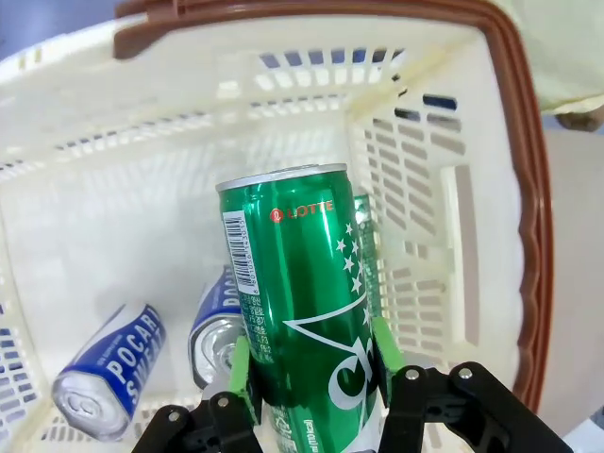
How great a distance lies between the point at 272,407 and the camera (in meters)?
0.121

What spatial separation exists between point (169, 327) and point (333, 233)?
0.775ft

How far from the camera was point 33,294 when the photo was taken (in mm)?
256

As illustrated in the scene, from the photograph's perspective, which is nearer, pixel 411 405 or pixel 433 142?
pixel 411 405

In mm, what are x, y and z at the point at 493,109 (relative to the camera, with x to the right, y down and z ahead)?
(81, -52, 123)

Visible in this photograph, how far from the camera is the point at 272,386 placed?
11.7cm

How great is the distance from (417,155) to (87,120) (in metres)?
0.199

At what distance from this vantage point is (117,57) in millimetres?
98

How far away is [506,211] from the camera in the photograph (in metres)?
0.130

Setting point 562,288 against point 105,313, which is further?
point 562,288

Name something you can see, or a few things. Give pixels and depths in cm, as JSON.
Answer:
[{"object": "green can", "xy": [303, 303], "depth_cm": 10.8}, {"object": "white crate", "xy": [473, 245], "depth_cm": 16.3}]

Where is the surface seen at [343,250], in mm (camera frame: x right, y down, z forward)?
(13, 6, 111)

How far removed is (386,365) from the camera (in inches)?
4.31

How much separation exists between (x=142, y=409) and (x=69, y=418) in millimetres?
143

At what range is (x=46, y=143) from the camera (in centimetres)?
17.7

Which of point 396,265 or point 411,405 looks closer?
point 411,405

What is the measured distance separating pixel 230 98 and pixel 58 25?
246mm

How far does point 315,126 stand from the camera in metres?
0.292
